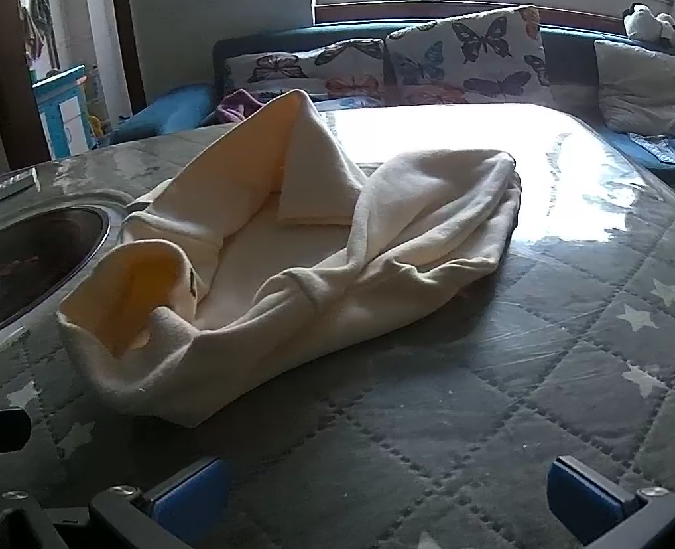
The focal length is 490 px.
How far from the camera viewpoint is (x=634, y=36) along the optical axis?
1786mm

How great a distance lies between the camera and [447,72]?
68.36 inches

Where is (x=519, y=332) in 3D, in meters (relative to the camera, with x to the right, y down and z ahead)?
(0.089, 0.027, 0.228)

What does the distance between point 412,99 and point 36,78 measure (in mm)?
3026

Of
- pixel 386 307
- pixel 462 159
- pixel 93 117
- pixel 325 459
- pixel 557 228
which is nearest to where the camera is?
pixel 325 459

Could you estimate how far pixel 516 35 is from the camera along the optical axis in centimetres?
167.8

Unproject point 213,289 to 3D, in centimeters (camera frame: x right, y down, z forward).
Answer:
(-7.2, 0.8, 28.2)

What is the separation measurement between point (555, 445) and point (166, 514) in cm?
14.7

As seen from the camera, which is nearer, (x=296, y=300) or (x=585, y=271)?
(x=296, y=300)

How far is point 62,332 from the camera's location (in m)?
0.184

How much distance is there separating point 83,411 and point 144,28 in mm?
2123

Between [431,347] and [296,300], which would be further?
[431,347]

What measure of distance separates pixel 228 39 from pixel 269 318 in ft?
6.455

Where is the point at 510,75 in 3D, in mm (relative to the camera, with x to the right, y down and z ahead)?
(646, -792, 1724)

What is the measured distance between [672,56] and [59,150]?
345.6cm

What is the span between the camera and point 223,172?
1.127 feet

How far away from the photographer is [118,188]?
48.3cm

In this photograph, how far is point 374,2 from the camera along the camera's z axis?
6.775 feet

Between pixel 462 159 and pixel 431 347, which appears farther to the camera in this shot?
pixel 462 159

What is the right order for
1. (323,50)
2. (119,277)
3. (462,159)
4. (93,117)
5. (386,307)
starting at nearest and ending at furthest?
1. (119,277)
2. (386,307)
3. (462,159)
4. (323,50)
5. (93,117)

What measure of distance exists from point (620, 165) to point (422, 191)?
9.60 inches

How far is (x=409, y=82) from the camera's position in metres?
1.761

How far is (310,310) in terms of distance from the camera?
0.201 meters
